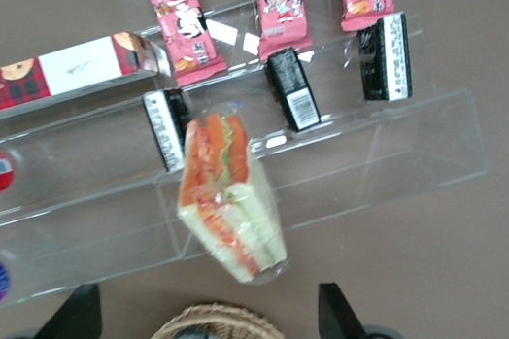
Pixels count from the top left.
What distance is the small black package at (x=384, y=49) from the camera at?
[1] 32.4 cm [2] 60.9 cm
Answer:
1
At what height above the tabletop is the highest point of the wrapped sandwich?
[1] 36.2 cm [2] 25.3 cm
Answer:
2
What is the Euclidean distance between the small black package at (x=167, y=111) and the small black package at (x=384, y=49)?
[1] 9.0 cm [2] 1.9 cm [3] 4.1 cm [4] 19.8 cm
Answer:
4
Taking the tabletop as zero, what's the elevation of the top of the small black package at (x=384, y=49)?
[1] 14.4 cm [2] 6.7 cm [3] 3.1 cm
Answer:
1
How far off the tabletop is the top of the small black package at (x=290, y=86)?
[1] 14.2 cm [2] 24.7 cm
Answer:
1
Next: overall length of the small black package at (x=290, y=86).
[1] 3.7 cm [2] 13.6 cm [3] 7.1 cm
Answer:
3
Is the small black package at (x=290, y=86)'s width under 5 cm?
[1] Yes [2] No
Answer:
1
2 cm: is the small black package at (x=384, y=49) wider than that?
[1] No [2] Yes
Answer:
2
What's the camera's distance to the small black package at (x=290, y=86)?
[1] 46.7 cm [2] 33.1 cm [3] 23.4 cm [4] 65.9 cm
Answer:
2
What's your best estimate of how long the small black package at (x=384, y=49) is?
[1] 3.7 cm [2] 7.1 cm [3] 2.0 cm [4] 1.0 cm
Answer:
2
